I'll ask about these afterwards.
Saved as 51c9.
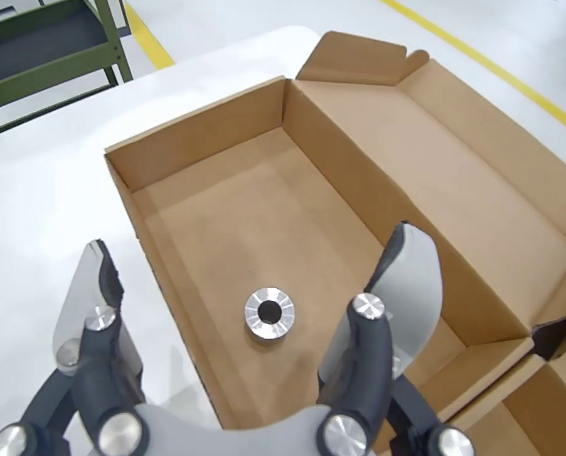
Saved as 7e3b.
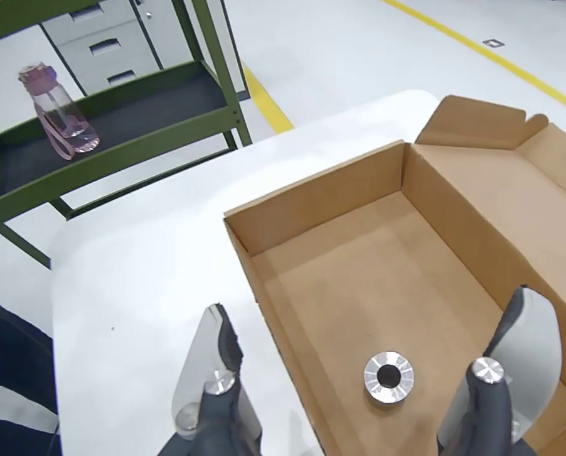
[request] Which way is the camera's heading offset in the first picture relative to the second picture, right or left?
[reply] Right
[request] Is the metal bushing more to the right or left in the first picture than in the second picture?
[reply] Left
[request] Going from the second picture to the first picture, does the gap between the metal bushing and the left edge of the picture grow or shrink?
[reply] Shrink
